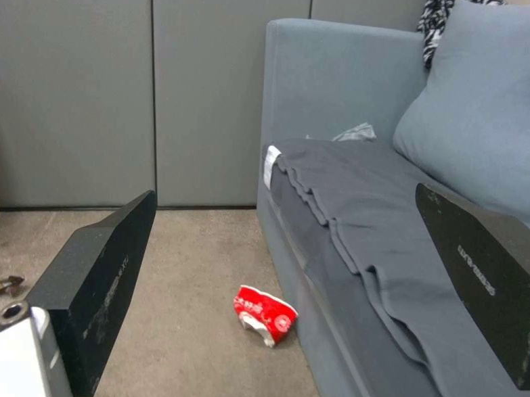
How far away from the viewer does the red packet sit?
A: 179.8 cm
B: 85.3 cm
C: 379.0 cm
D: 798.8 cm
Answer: B
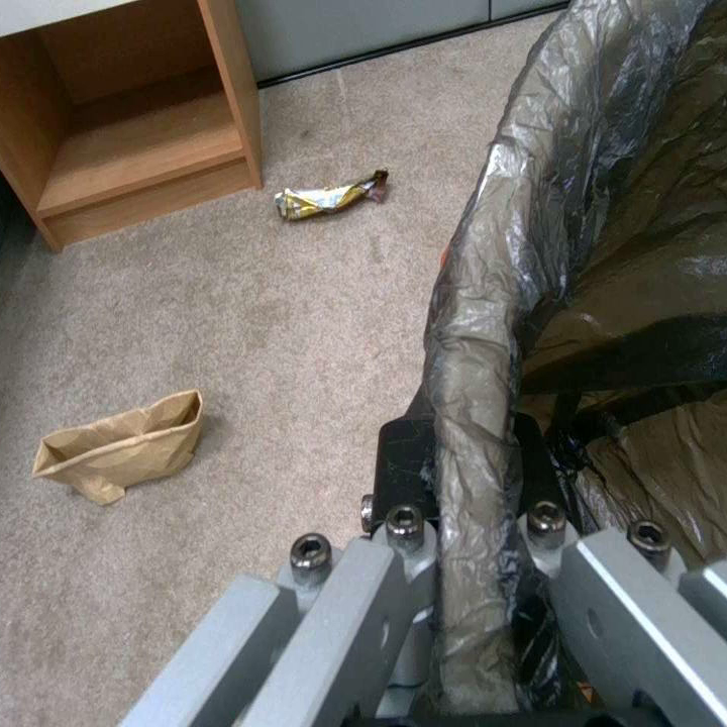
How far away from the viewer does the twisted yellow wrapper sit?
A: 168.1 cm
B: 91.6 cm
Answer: B
